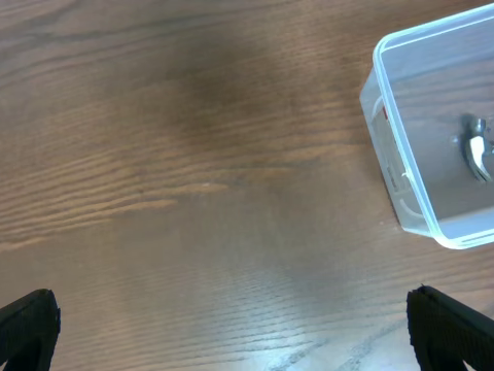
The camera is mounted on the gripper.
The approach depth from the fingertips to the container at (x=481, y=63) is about 323 mm.
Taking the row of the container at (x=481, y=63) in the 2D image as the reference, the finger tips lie below it.
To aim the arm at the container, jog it 265 mm to the right and 32 mm up.
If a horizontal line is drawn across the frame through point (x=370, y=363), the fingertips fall above it.
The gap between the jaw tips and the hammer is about 373 mm.
